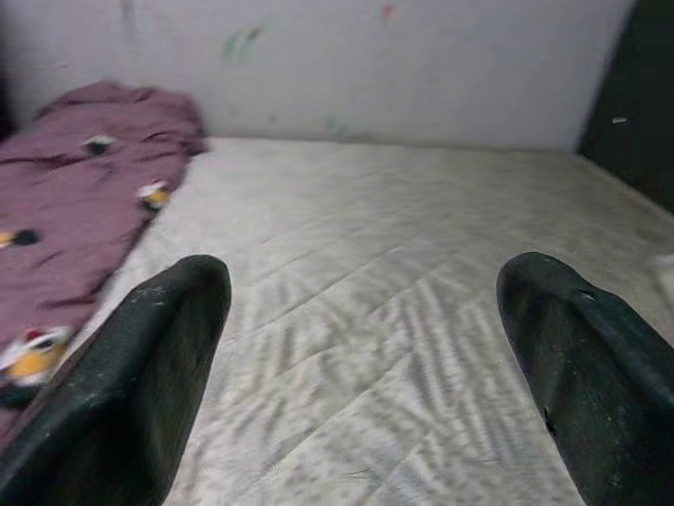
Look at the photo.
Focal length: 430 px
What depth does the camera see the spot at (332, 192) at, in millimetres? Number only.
1026
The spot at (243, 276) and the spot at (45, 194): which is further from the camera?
spot at (45, 194)
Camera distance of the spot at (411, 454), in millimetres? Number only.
475
